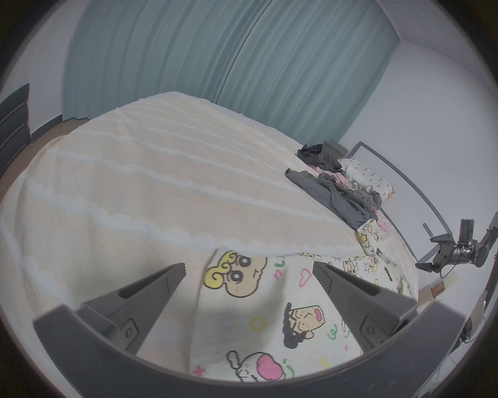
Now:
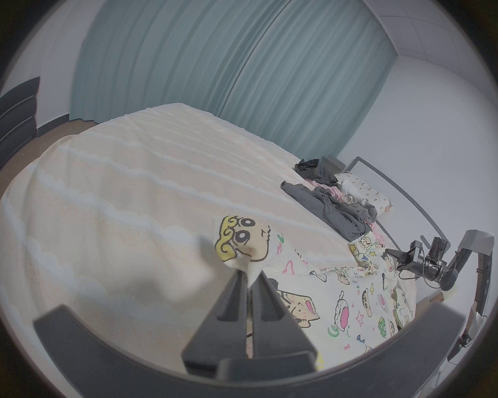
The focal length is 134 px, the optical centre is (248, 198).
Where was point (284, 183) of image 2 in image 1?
[288, 170]
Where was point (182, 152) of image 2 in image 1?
[178, 143]
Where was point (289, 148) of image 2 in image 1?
[290, 133]
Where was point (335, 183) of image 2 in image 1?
[339, 169]
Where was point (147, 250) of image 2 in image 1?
[145, 258]
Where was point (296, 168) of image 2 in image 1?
[299, 154]
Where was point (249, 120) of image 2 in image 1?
[247, 105]
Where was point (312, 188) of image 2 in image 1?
[316, 175]
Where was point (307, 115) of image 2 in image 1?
[307, 100]
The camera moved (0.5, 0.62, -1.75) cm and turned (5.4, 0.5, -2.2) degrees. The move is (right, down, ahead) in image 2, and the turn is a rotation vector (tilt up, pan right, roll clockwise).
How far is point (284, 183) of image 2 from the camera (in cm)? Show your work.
Same point in image 1: (288, 170)
Lens distortion: small
Corrected for the turn = (288, 170) rotated by (-5.4, -0.5, 2.2) degrees = (287, 185)
Shift in x = 287 - 284 = 3 px, too small to triangulate
Estimated depth ≈ 36.8 cm
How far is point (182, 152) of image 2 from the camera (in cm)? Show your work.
Same point in image 1: (178, 143)
Lens distortion: too large to triangulate
Estimated depth ≈ 25.6 cm
